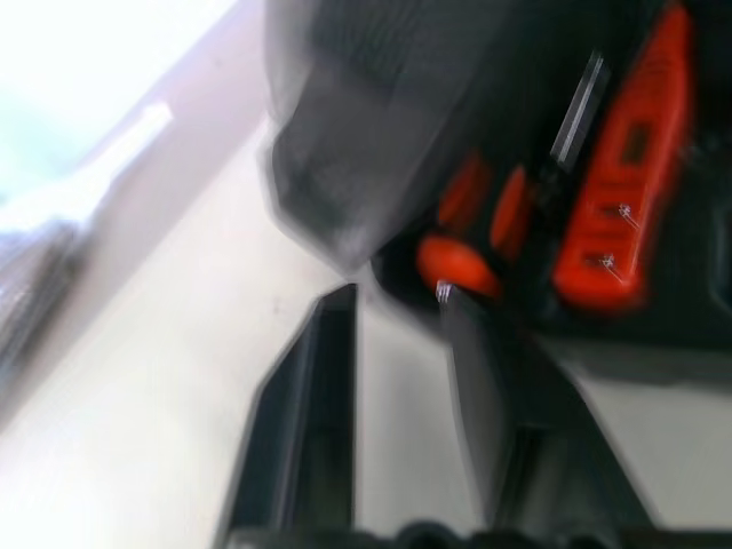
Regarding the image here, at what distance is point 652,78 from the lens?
0.112 meters

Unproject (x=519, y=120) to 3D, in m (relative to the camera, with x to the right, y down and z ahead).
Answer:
(0.035, -0.036, 0.104)

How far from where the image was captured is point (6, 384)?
227 millimetres

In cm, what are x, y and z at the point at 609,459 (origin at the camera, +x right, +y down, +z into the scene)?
(3.3, 2.5, 6.1)

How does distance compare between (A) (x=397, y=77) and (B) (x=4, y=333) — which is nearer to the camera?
(A) (x=397, y=77)

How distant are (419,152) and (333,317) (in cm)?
3.8

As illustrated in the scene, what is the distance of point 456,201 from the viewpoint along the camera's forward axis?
104 mm

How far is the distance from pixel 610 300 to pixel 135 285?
21.2 centimetres

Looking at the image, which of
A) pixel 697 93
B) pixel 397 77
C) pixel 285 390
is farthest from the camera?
pixel 697 93

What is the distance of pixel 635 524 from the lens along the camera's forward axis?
0.182 ft

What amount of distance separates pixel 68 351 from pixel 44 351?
2.4cm

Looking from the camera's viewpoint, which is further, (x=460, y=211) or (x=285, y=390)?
(x=460, y=211)

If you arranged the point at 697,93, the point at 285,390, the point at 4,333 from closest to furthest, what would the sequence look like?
the point at 285,390 → the point at 697,93 → the point at 4,333

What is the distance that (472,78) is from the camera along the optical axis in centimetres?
9.0

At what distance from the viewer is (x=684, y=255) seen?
93 mm

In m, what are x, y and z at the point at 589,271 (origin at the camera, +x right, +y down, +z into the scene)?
(0.048, -0.001, 0.096)

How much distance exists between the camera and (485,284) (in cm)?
10.1

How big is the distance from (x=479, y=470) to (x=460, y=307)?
0.032 m

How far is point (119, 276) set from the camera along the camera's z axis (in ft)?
0.776

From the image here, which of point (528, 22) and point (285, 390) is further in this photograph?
point (528, 22)

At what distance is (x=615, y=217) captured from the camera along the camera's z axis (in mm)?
99

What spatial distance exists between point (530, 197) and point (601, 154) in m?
0.020
